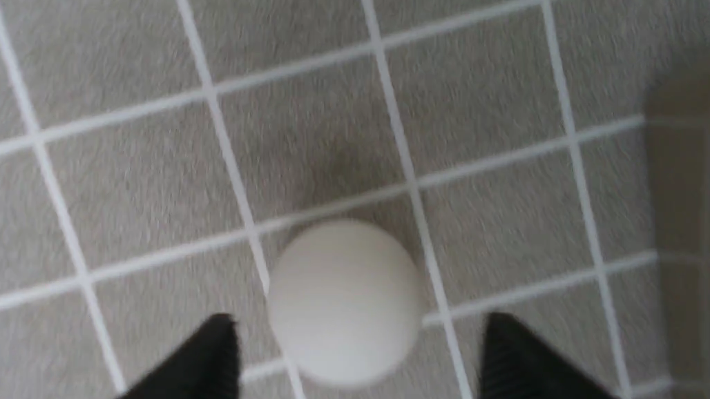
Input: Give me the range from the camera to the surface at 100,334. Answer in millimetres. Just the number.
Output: 168
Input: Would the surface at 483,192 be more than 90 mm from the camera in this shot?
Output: Yes
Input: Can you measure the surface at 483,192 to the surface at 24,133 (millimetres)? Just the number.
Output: 122
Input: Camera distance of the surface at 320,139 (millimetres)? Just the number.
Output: 166
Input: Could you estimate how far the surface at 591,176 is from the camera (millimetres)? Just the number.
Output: 173
